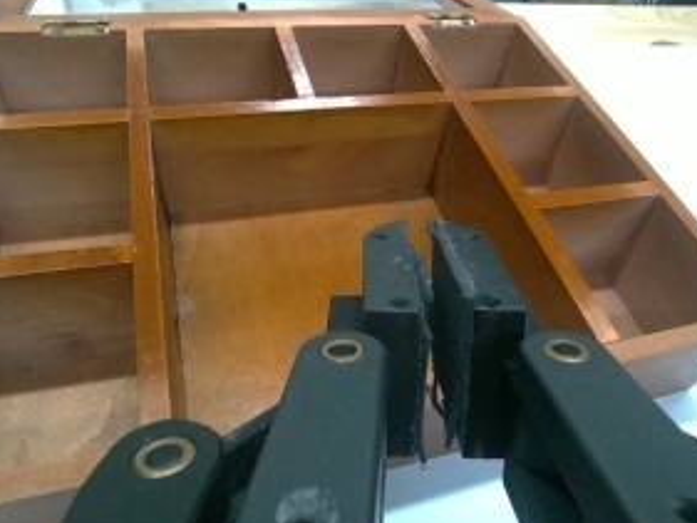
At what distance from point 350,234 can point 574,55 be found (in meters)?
0.257

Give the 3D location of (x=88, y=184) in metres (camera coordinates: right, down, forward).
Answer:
(-0.100, -0.030, 0.209)

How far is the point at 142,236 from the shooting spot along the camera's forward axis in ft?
0.529

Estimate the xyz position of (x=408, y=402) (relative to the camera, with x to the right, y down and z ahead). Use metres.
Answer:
(0.009, 0.022, 0.082)

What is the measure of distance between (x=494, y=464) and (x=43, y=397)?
15.2cm

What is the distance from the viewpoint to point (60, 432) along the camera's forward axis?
0.171 meters

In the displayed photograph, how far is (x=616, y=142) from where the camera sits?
221 mm

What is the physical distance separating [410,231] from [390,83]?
0.088 meters

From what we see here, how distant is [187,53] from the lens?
243 millimetres

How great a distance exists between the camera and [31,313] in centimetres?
16.2

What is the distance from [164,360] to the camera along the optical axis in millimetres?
138

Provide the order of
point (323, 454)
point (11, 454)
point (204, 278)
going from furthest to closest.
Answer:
point (204, 278), point (11, 454), point (323, 454)

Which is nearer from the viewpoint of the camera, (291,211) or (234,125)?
(234,125)

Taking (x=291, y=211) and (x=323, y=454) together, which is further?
(x=291, y=211)

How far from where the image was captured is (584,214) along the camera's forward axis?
0.653 ft

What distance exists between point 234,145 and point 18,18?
4.41 inches

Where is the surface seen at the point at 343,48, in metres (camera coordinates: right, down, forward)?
(-0.002, -0.104, 0.261)

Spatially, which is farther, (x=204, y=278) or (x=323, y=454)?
(x=204, y=278)

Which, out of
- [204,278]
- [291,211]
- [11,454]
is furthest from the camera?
[291,211]

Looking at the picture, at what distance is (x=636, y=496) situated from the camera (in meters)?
0.049

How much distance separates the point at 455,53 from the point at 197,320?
0.612 feet

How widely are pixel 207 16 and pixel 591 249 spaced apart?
0.652ft

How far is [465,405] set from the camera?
82 millimetres
